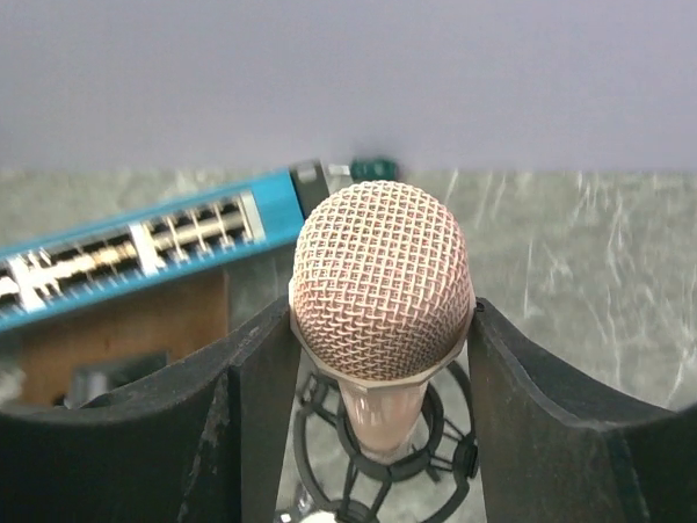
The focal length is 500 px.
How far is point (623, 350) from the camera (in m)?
0.545
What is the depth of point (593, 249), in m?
0.604
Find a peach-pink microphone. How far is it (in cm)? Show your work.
Position in the image: (380, 282)
Edges: (311, 357), (468, 267)
Span in the image = sqrt((468 - 311)^2 + (357 - 267)^2) = 181 px
Actual span ≈ 4.7 cm
Distance from the camera = focal length * actual span / span in the image = 500 * 4.7 / 181 = 13.0 cm
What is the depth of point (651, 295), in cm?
57.6
